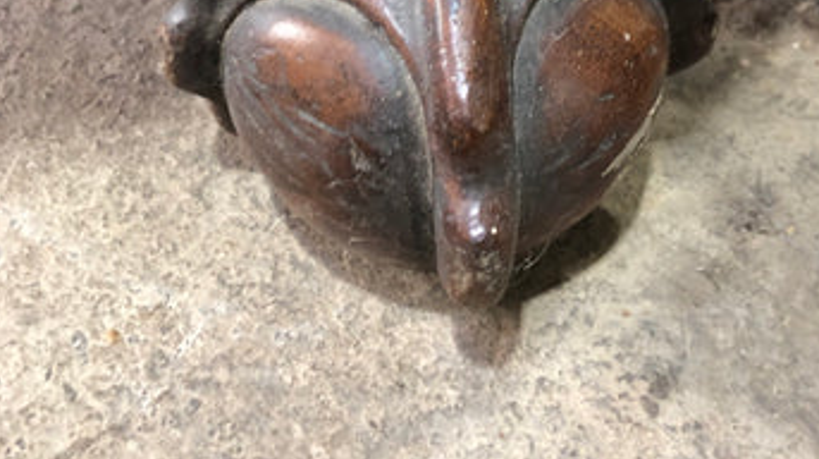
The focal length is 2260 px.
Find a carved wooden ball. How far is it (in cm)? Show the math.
Position in the image: (380, 120)
Opposite edges: (237, 125), (657, 92)
Size in the image = √((657 - 237)² + (125 - 92)²) = 421 px
True size ≈ 7.2 cm
Depth = focal length × true size / size in the image = 2260 × 7.2 / 421 = 38.7 cm
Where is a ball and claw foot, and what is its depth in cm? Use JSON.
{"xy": [445, 29], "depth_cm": 37.3}
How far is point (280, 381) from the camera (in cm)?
41.5
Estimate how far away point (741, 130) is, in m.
0.464
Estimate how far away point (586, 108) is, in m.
0.385
